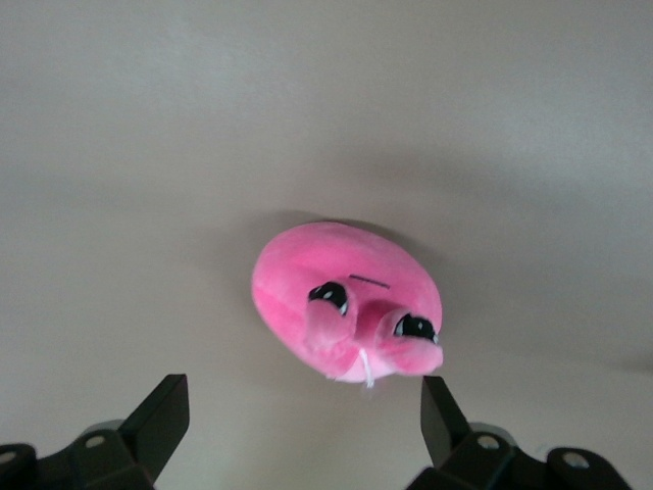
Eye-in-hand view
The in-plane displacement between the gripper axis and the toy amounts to twenty-three millimetres right and twelve millimetres up.
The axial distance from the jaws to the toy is one hundred thirty-five millimetres.
